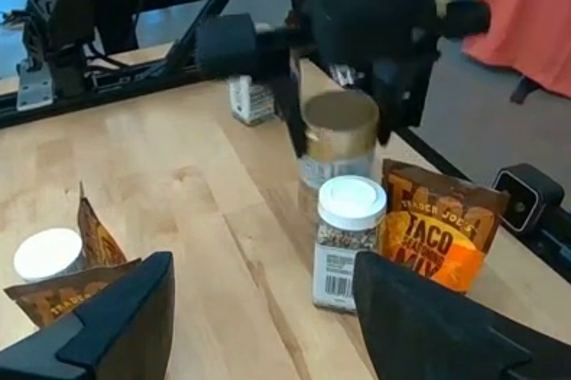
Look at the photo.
If the round white lid near [353, 198] tows the packet near [443, 210] behind it, which way is the pair heading in the image, right or left? Answer: left
If I crop the image to keep only what lies left of the gripper, will the round white lid near [353, 198] still be in the crop? Answer: no
Does the packet near [443, 210] come before or after the image centre in a left-to-right scan? Answer: after
